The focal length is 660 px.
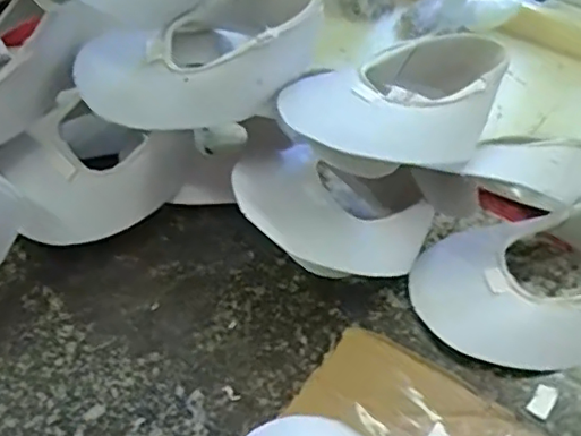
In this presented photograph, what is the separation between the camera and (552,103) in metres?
0.625

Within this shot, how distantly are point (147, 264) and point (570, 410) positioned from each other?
0.293m

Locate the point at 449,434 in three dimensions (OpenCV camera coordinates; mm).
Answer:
(89, 122, 374)

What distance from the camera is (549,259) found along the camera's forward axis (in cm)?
50.3

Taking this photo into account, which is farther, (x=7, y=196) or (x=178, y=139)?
(x=178, y=139)

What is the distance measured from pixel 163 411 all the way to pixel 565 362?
249 mm

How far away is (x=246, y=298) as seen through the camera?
0.453 metres

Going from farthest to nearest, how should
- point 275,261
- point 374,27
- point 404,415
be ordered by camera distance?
point 374,27, point 275,261, point 404,415

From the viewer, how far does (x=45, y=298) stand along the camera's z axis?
0.462 metres

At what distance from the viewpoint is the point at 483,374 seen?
1.344ft

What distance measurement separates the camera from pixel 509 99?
625 millimetres

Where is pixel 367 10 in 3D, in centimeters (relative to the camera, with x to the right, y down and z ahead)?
(8.2, -22.1, 70.8)

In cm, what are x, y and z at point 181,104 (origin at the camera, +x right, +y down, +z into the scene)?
(-7.0, -7.3, 42.4)

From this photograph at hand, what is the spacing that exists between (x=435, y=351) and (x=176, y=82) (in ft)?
0.791

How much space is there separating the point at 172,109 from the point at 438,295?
0.697 ft

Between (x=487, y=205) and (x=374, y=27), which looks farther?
(x=374, y=27)

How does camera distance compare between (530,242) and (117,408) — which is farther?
(530,242)

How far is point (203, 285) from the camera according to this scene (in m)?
0.463

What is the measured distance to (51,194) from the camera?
482mm

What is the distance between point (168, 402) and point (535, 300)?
9.39 inches

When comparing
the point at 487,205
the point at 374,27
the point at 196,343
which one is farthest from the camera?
the point at 374,27

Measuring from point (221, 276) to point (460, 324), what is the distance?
6.49 inches

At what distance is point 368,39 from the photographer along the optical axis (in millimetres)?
698
